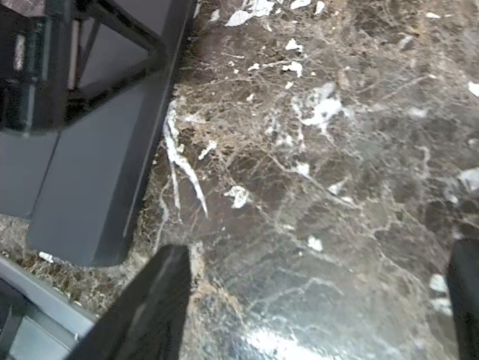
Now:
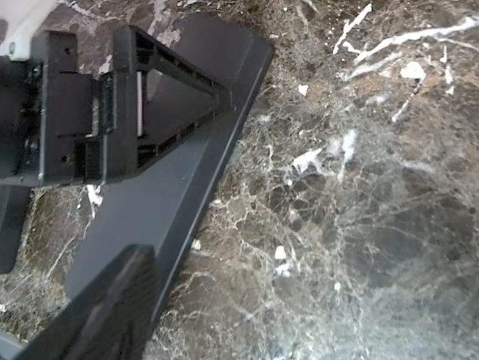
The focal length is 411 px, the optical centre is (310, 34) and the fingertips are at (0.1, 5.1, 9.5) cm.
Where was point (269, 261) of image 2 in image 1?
[421, 289]
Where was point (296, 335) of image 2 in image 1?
out of view
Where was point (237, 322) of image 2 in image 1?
[373, 353]
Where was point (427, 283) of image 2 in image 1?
out of view
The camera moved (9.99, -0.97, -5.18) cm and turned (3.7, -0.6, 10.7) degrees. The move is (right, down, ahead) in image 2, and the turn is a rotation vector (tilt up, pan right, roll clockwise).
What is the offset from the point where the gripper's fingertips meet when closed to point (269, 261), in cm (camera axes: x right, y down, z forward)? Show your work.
In image 1: (421, 289)
Lens distortion: small
Without the rotation = (421, 289) rotated by (-3.7, 0.6, -10.7) degrees = (480, 301)
Parallax in x = 480 − 269 = 211 px
Pixels from centre = 480 − 310 = 170 px
Depth = (focal length × move right − pixels from centre × move ahead) / parallax = (411 × 9.99 − 170 × (-5.18)) / 211 = (4105.89 − (-880.6)) / 211 = 4986.49 / 211 = 23.6 cm
Right of the camera ≈ -2.4 cm
Down from the camera ≈ 12.1 cm
From the fingertips = (right, down, depth) − fingertips = (-2.4, 12.1, 23.6) − (0.1, 5.1, 9.5) = (-2.5, 7.0, 14.1) cm
Would closing now pinch that exact spot? no
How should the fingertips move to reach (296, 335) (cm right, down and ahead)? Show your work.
In image 1: out of view, so can't triangulate
Estimated depth ≈ 21.7 cm
Right of the camera ≈ -0.8 cm
Down from the camera ≈ 14.8 cm
From the fingertips = (right, down, depth) − fingertips = (-0.8, 14.8, 21.7) − (0.1, 5.1, 9.5) = (-0.9, 9.7, 12.2) cm
Would closing now pinch that exact spot? no
